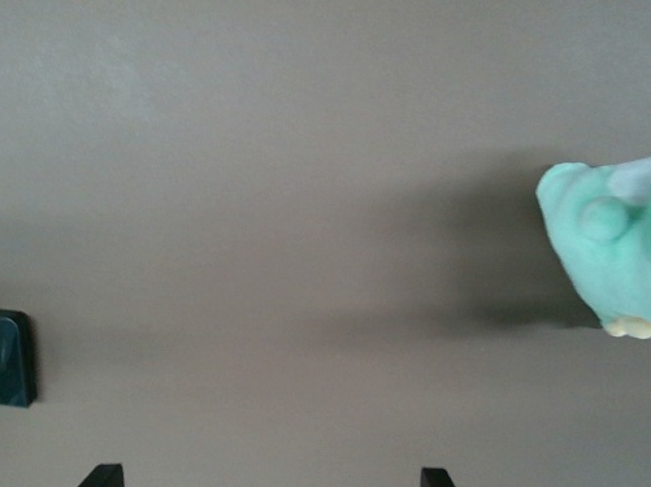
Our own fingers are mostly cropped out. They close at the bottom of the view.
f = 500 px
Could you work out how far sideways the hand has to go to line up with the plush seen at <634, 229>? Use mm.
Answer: 181 mm to the right
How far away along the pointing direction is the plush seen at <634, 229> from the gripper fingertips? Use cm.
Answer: around 10.4 cm
